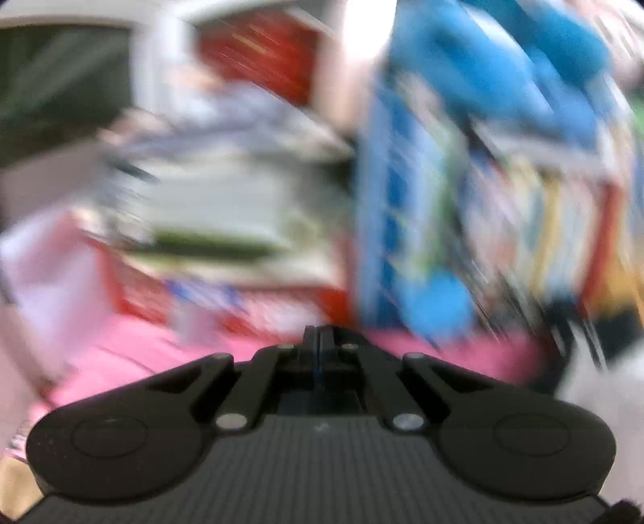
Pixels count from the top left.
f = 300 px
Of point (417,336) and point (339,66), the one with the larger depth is point (417,336).
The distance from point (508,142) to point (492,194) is 6.5 cm.
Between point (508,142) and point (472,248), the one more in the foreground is point (508,142).
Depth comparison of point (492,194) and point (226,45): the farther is point (492,194).
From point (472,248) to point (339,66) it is 25.3 cm.
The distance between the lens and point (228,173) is 25.0 cm.
